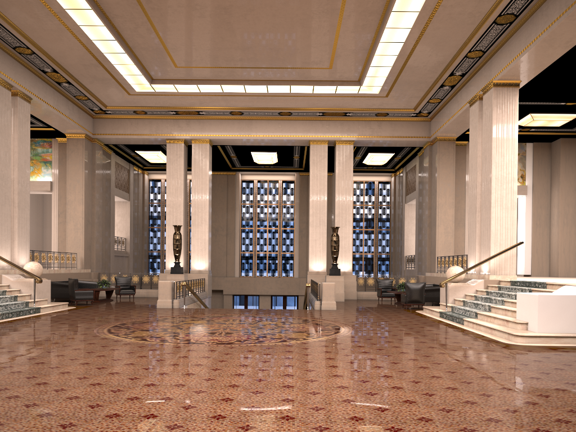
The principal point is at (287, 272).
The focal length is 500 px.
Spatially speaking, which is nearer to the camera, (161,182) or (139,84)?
(139,84)

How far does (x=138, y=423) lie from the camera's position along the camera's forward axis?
392cm

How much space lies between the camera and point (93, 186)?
19972 mm

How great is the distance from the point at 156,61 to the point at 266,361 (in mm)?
11903

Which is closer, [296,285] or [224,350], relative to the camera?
[224,350]

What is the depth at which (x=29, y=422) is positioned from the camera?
3.91 meters

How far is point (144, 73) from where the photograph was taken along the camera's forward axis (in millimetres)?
15725

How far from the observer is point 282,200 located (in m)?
27.3

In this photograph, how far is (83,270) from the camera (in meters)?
19.2

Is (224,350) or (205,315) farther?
(205,315)

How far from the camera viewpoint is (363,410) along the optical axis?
4.34 metres

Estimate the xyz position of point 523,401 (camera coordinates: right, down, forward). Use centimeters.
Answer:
(222, 122, 467)

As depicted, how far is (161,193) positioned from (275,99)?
1162 centimetres

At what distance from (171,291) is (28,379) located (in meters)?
9.42

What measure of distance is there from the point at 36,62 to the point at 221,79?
5518 mm

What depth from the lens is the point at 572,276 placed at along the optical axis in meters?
19.2

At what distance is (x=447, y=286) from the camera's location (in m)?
12.9

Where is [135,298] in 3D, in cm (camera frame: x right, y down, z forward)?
(-584, 98, 1901)

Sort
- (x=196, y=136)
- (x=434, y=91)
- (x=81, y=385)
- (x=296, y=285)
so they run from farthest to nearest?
1. (x=296, y=285)
2. (x=196, y=136)
3. (x=434, y=91)
4. (x=81, y=385)

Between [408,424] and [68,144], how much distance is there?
19.1m

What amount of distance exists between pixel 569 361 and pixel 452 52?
10306mm

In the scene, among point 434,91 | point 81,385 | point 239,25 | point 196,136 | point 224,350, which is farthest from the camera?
point 196,136

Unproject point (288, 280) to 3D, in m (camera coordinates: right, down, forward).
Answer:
(0.01, 0.40, 26.34)
